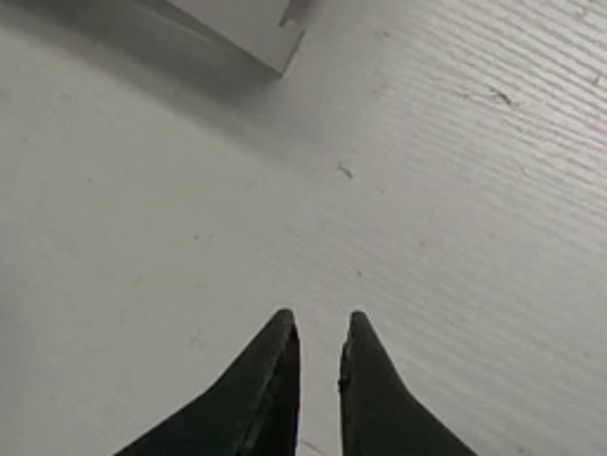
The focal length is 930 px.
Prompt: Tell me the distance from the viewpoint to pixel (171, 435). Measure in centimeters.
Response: I'd estimate 9.6 cm.

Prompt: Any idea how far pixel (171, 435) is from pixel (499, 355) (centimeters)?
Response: My estimate is 22.4 cm.

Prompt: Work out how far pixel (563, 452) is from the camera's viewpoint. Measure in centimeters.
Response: About 29.3 cm from the camera.

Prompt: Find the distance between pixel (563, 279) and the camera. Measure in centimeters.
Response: About 29.9 cm.

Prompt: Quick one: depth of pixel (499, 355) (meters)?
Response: Depth: 0.304 m.

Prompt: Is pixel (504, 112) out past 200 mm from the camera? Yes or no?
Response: yes

